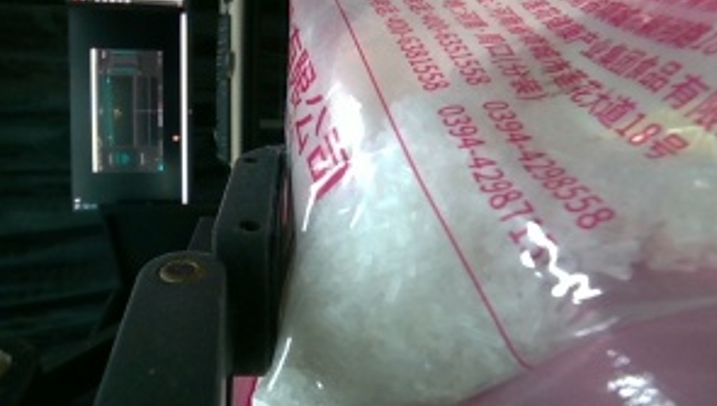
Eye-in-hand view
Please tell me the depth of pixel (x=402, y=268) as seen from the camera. 0.08 m.
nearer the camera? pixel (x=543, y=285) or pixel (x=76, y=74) Pixel (x=543, y=285).
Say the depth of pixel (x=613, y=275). 0.07 m.
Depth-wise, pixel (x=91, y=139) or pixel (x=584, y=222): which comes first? Pixel (x=584, y=222).
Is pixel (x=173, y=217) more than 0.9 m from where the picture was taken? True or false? True.
